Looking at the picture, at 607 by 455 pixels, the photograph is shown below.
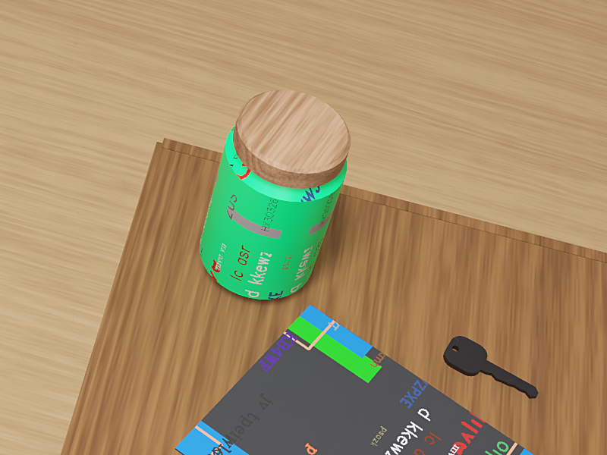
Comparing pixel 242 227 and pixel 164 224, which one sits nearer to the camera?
pixel 242 227

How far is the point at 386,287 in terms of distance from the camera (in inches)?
31.51

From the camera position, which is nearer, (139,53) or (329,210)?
(329,210)

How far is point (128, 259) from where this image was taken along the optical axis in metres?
0.772

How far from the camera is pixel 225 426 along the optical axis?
2.277 ft

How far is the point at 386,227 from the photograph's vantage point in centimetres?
83.1

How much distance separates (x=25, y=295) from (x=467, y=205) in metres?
0.420

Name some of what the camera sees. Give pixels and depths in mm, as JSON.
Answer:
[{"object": "jar", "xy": [275, 194], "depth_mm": 708}]

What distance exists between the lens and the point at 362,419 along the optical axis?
715 millimetres

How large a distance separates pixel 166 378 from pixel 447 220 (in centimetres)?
21.2

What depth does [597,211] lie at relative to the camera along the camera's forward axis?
1345 mm

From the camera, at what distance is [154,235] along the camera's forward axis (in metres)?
0.788

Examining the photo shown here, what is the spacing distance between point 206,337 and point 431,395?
121 mm

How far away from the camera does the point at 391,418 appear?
720 mm

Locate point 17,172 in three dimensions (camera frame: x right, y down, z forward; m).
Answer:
(-0.244, -0.047, 1.216)

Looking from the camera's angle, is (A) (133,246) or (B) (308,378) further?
(A) (133,246)

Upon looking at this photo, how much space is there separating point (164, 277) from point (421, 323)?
14.4 centimetres

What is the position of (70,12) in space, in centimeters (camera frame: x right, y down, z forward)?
(-22.3, -20.6, 136.7)
